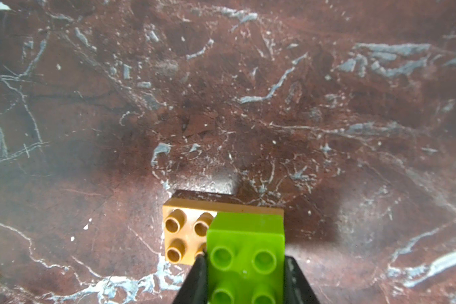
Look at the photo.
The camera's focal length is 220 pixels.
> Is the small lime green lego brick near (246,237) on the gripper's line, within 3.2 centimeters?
Yep
